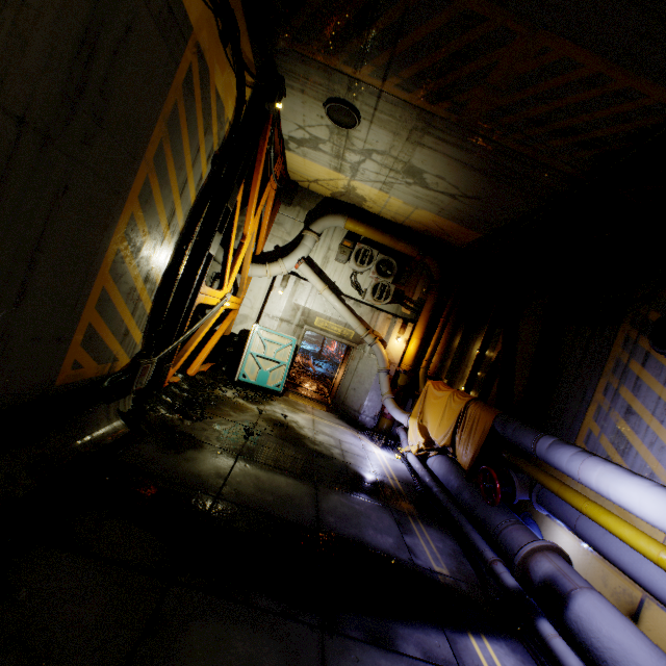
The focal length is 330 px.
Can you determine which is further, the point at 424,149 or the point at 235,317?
the point at 235,317

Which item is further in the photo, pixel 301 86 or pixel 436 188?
pixel 436 188

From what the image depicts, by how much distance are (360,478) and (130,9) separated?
7.70 m

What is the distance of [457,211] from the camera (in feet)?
30.8

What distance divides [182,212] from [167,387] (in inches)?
163

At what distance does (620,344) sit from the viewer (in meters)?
6.37

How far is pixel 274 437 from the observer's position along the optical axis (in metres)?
7.55

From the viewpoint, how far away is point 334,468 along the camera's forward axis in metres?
7.13

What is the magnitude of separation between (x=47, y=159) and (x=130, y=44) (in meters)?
1.39

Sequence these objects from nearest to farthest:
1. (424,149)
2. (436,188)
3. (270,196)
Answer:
1. (424,149)
2. (436,188)
3. (270,196)

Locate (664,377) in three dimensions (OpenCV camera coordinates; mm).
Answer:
(5389, 719, 5414)

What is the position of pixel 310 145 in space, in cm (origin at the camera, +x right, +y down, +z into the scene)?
(-60, -503, 891)

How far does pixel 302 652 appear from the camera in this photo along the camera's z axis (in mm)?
2906

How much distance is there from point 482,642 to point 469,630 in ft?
0.52

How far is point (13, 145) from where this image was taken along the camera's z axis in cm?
242

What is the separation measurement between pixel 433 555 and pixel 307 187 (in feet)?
36.6

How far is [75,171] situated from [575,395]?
346 inches

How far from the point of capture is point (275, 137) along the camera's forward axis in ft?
28.7

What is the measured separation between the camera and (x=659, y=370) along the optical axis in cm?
553

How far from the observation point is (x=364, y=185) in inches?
394

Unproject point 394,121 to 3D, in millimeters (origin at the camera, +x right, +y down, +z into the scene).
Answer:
(1258, -4303, 6766)

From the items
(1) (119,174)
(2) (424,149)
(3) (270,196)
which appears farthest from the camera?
(3) (270,196)

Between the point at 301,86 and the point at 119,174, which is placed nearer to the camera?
the point at 119,174
